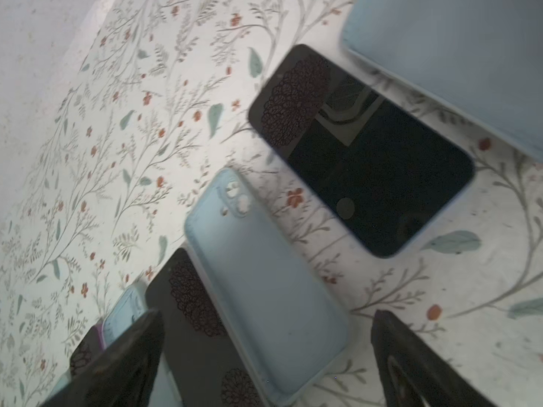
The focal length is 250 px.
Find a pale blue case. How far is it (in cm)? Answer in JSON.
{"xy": [284, 319], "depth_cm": 17.0}
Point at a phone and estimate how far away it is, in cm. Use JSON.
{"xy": [383, 170], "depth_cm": 15.0}
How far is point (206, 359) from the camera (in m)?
0.189
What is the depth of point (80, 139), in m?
0.392
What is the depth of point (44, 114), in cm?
48.7
